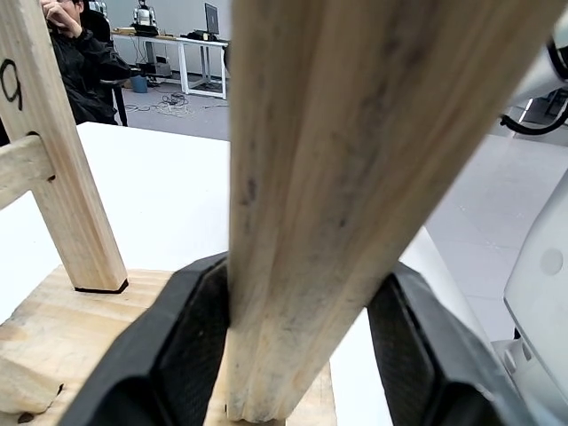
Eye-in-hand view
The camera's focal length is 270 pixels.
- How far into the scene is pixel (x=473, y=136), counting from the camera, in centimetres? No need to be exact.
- Estimated at 5 centimetres.
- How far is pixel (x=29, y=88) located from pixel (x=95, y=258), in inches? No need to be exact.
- approx 5 inches
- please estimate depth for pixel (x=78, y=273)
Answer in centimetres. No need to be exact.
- I'd estimate 21 centimetres.
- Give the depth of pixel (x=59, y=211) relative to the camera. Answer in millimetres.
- It's roughly 182 millimetres from the lens.
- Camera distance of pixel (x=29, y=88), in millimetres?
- Approximately 141 millimetres.
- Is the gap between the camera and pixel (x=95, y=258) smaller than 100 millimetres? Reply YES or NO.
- NO.
